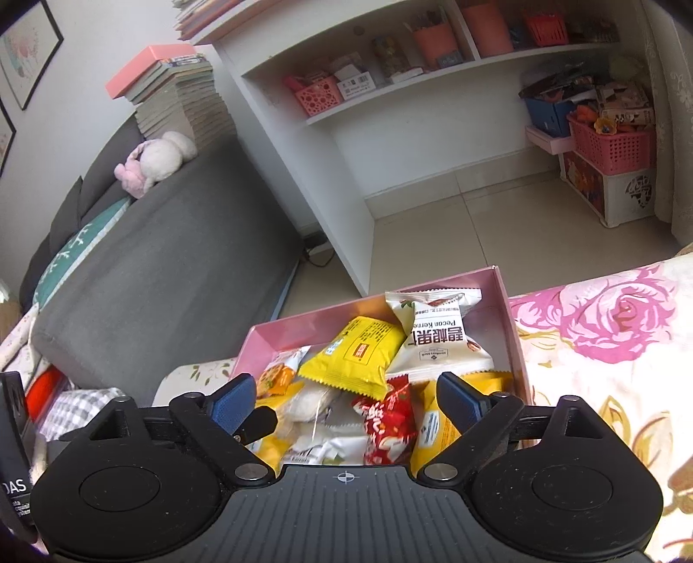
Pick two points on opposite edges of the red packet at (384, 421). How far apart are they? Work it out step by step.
True span ≈ 3.4 cm
Endpoints: (363, 426), (414, 416)
Span in pixels = √((414 − 363)² + (426 − 416)²) = 52 px
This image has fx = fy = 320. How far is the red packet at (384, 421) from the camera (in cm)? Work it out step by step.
Distance from the camera = focal length × true span ÷ span in pixels = 320 × 3.4 ÷ 52 = 20.9 cm
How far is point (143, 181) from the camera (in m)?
0.645
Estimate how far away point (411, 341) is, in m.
0.222
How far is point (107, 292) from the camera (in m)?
0.449
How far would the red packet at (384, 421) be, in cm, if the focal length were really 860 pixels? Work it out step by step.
Distance from the camera = focal length × true span ÷ span in pixels = 860 × 3.4 ÷ 52 = 56.2 cm
